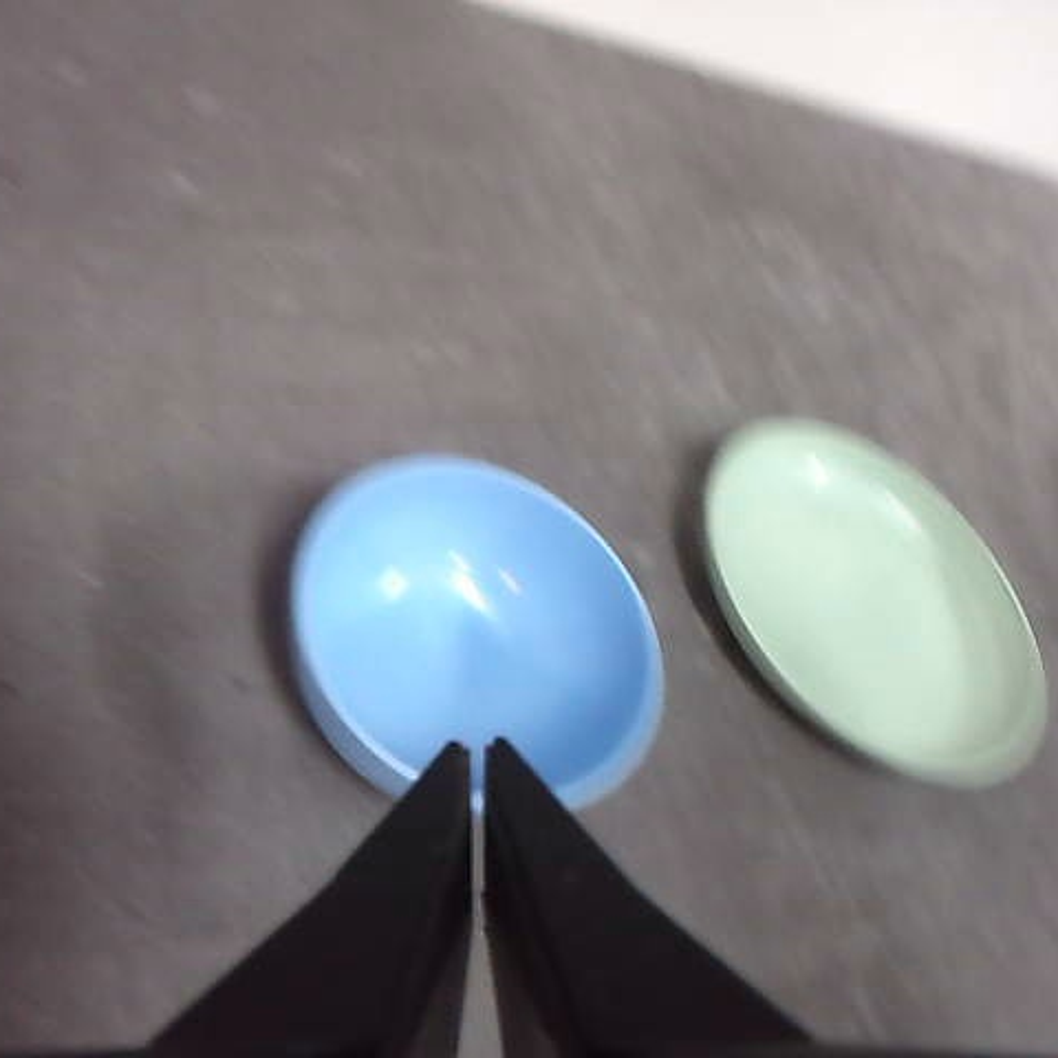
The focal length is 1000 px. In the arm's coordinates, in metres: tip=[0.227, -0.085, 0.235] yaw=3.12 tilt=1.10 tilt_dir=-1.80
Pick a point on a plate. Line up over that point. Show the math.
Plate: pixel (869, 594)
Going straight down, the gripper lands: below the image
Offset right in the image: about 0.304 m
Offset up in the image: about 0.255 m
Image right, in the arm's axes = (cos(yaw), sin(yaw)) = (cos(3.12), sin(3.12)) = (-1.000, 0.022)
Image up, in the arm's axes = (-sin(yaw), cos(yaw)) = (-0.022, -1.000)
Move = offset right * image right + offset up * image up = 0.304 * (-1.000, 0.022) + 0.255 * (-0.022, -1.000) = (-0.310, -0.248) m
Goal = tip + move = (0.227, -0.085) + (-0.310, -0.248) = (-0.083, -0.333) m
Distance to move = sqrt((-0.310)^2 + (-0.248)^2) = 0.397 m
Lined up before moving (within 0.02 m)? 0.397 >= 0.02, so no
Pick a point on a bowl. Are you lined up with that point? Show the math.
Bowl: pixel (477, 624)
Going straight down, the gripper lands: below the image
Offset right in the image: about 0.080 m
Offset up in the image: about 0.172 m
Image right, in the arm's axes = (cos(yaw), sin(yaw)) = (cos(3.12), sin(3.12)) = (-1.000, 0.022)
Image up, in the arm's axes = (-sin(yaw), cos(yaw)) = (-0.022, -1.000)
Move = offset right * image right + offset up * image up = 0.080 * (-1.000, 0.022) + 0.172 * (-0.022, -1.000) = (-0.084, -0.170) m
Goal = tip + move = (0.227, -0.085) + (-0.084, -0.170) = (0.143, -0.255) m
Distance to move = sqrt((-0.084)^2 + (-0.170)^2) = 0.190 m
Lined up (within 0.02 m)? 0.190 >= 0.02, so no
